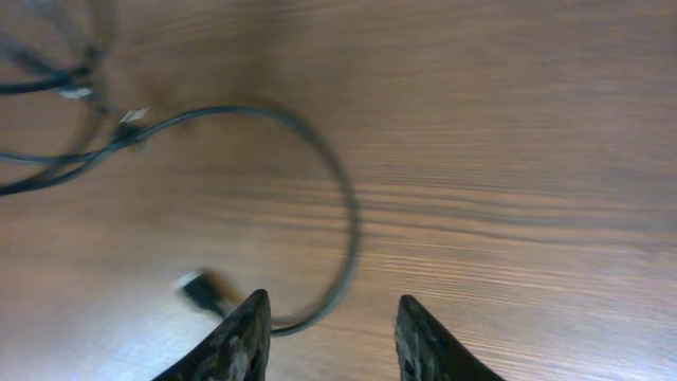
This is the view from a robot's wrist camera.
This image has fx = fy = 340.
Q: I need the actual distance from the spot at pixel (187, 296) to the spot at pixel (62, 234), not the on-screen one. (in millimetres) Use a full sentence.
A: The spot at pixel (187, 296) and the spot at pixel (62, 234) sit about 181 mm from each other.
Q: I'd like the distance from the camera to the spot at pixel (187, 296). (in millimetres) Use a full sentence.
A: The range from the camera to the spot at pixel (187, 296) is 296 mm.
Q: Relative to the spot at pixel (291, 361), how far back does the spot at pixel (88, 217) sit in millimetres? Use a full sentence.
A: Depth-wise, the spot at pixel (88, 217) exceeds the spot at pixel (291, 361) by 93 mm.
